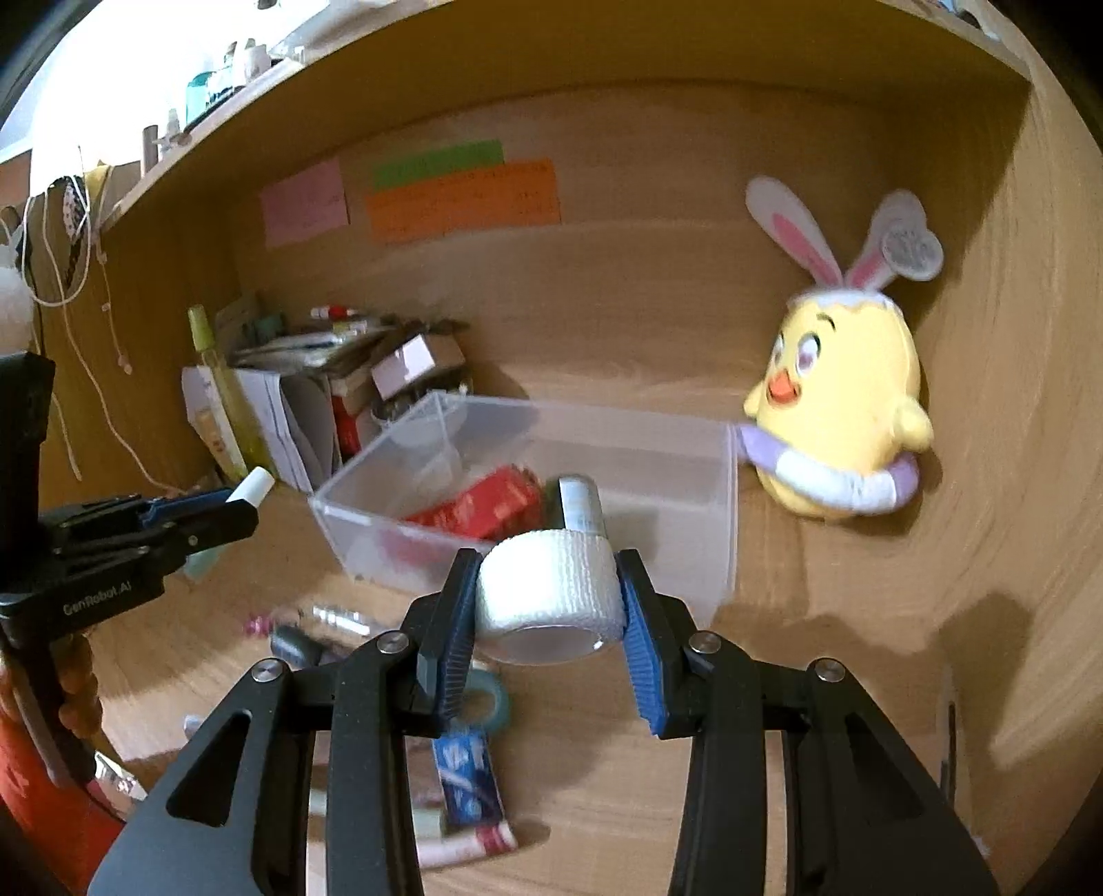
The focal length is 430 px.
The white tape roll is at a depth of 93 millimeters.
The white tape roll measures 35 millimeters across.
